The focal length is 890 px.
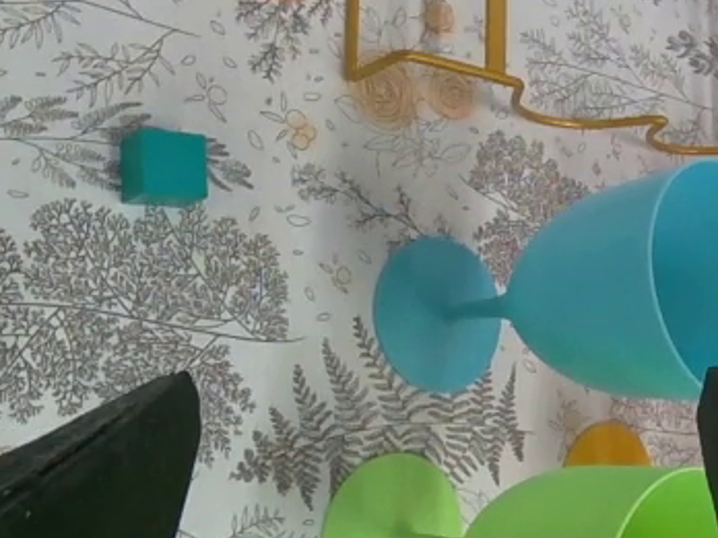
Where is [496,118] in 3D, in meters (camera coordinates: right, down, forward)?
(0.073, -0.079, 0.462)

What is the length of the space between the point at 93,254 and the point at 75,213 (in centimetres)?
1.7

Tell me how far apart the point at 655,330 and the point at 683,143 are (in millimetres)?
314

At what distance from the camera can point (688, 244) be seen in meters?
0.332

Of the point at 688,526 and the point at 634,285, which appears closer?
the point at 634,285

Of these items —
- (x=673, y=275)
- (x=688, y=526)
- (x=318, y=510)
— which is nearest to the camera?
(x=688, y=526)

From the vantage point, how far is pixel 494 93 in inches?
18.20

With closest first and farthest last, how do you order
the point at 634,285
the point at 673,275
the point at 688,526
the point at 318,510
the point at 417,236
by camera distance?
the point at 634,285, the point at 688,526, the point at 673,275, the point at 318,510, the point at 417,236

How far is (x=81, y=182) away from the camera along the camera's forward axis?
348 mm

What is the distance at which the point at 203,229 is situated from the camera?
0.372m

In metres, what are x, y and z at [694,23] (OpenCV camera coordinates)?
(0.222, -0.162, 0.564)

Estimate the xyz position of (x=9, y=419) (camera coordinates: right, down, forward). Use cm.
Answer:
(-12.1, 5.3, 32.6)

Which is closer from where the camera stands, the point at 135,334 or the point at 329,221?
the point at 135,334

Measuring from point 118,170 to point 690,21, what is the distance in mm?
393

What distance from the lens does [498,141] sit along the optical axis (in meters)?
0.461

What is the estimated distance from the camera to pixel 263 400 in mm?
376

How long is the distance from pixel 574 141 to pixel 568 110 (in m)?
0.018

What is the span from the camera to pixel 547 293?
311 millimetres

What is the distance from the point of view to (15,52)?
342mm

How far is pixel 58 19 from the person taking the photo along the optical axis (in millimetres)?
351

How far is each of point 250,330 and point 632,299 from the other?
0.551 ft

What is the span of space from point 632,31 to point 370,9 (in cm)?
19.2

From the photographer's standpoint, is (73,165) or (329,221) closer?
(73,165)
